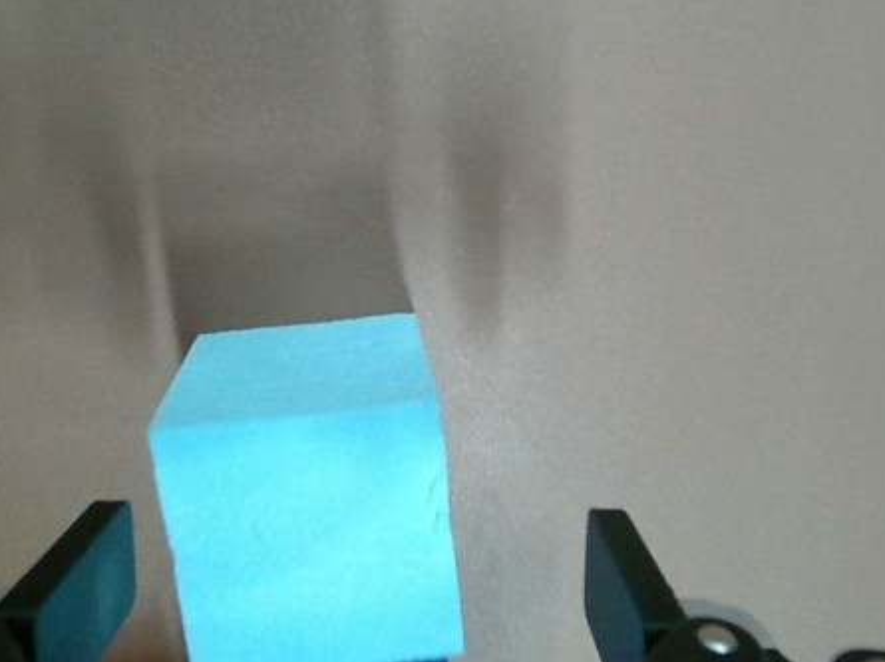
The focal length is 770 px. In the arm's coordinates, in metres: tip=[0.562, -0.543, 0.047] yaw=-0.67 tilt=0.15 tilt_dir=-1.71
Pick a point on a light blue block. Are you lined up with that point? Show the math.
Light blue block: at (305, 496)
Where the gripper would land: (361, 548)
Gap right in the image ≈ -0.010 m
Gap up in the image ≈ 0.023 m
Image right, in the arm's axes = (cos(yaw), sin(yaw)) = (cos(-0.67), sin(-0.67)) = (0.784, -0.621)
Image up, in the arm's axes = (-sin(yaw), cos(yaw)) = (0.621, 0.784)
Move = gap right × image right + gap up × image up = -0.010 × (0.784, -0.621) + 0.023 × (0.621, 0.784) = (0.006, 0.024) m
Target = tip + move = (0.562, -0.543) + (0.006, 0.024) = (0.568, -0.519) m
Distance to move = √(0.006² + 0.024²) = 0.025 m
Lined up (within 0.02 m)? 0.025 ≥ 0.02, so no
